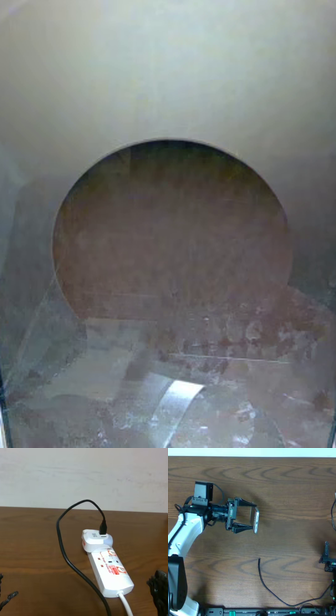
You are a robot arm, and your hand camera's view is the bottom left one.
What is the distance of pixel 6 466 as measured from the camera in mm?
498

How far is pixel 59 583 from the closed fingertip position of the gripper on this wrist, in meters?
0.219

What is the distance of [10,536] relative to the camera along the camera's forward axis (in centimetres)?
40.8

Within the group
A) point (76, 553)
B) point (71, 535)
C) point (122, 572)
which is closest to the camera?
point (122, 572)

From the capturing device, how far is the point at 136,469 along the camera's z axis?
1.977ft

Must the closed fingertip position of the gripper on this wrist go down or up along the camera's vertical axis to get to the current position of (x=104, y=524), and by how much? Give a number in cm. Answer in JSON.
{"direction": "up", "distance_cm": 5.1}

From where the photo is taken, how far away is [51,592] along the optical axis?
0.277 metres

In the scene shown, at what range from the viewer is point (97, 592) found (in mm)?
287

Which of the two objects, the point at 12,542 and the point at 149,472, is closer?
the point at 12,542

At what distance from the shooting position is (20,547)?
37.6 centimetres

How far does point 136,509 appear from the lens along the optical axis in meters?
0.701

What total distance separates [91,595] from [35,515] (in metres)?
0.362

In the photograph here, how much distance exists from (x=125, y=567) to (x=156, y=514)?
43.6 cm

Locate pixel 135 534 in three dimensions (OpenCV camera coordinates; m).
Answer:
(0.168, 0.007, 0.517)

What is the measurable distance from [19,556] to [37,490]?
30.4cm

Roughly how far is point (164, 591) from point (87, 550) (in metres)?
0.280

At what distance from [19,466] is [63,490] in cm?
17.5

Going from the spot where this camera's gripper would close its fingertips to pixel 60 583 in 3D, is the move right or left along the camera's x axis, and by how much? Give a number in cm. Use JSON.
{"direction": "left", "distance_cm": 3.9}

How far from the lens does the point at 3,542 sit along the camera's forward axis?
1.256 feet

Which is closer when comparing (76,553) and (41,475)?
(76,553)

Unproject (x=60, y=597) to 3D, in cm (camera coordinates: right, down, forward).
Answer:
(-4.3, 11.8, 27.3)

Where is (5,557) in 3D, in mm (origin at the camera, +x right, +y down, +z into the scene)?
(-181, 60, 336)

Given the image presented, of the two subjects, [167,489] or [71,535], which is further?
[167,489]

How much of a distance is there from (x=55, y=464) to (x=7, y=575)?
40.7 centimetres

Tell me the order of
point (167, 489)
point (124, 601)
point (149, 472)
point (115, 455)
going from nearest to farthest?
point (124, 601) → point (115, 455) → point (149, 472) → point (167, 489)

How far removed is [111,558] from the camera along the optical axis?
0.346 metres

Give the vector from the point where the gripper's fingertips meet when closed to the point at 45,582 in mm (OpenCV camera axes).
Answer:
(-69, 65, 201)
